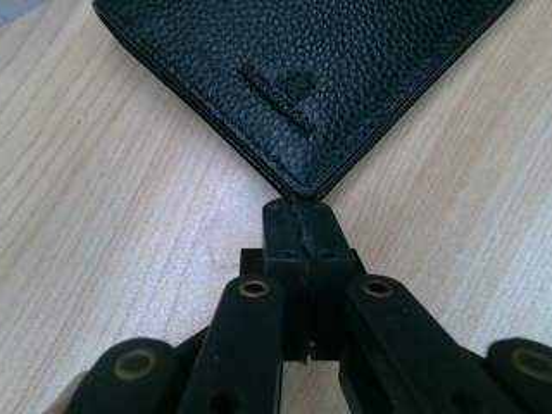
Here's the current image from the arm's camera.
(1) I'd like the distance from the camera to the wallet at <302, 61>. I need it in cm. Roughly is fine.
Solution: I'd estimate 11 centimeters.
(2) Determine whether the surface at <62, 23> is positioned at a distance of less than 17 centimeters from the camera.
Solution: yes
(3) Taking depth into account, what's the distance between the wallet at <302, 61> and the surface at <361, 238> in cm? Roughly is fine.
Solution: About 6 centimeters, straight-line.
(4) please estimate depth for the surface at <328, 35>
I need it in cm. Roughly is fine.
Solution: It's about 11 centimeters away.
